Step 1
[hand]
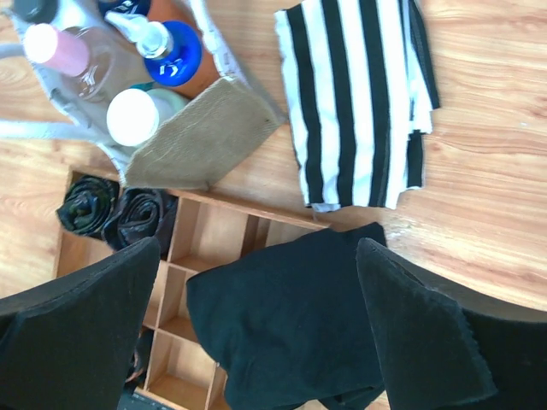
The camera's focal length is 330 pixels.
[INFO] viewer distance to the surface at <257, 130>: 0.368 metres.
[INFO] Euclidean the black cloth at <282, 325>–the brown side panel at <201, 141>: 0.186 metres.
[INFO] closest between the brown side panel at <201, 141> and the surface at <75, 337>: The surface at <75, 337>.
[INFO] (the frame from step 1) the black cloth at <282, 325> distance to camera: 0.302 metres.
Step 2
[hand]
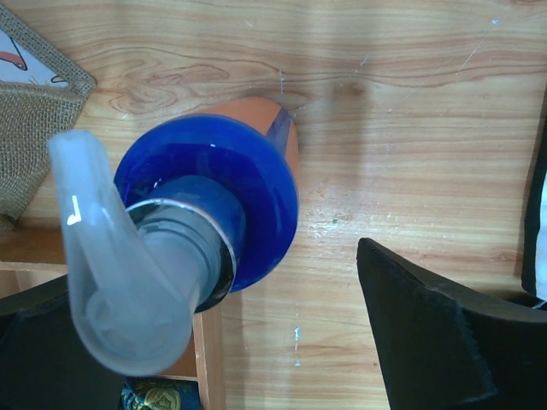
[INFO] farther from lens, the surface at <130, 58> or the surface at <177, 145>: The surface at <130, 58>.
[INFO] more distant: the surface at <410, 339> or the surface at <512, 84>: The surface at <512, 84>.
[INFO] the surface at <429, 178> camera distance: 0.219 metres.
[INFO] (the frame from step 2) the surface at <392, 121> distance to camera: 0.209 metres.
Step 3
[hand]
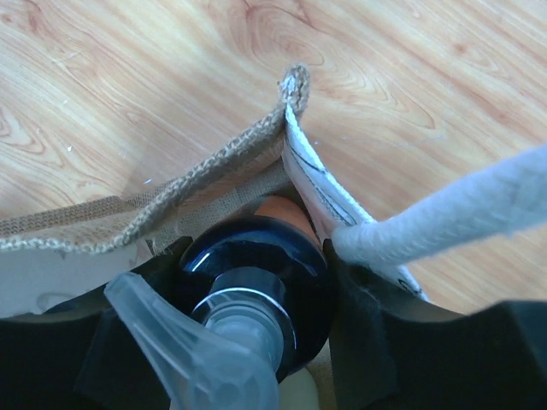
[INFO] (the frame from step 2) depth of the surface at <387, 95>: 0.204 metres.
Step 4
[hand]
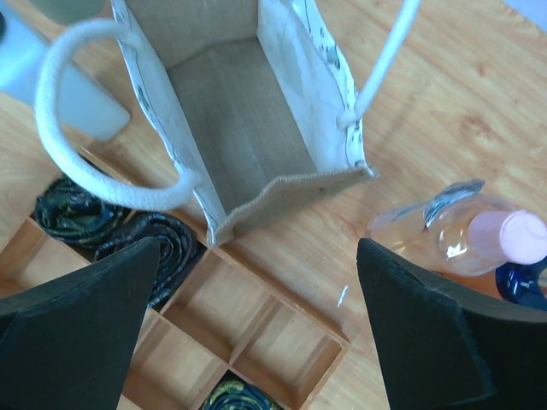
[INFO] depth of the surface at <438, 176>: 0.388 metres.
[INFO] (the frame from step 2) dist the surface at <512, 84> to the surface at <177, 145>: 0.205 metres.
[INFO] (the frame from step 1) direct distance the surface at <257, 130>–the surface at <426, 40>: 0.197 metres.
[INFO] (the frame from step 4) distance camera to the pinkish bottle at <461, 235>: 0.211 metres.
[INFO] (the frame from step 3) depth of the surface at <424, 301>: 0.080 metres.
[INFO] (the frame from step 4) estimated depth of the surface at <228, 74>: 0.382 metres.
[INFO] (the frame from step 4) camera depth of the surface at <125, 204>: 0.153 metres.
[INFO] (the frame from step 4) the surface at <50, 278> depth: 0.367 metres.
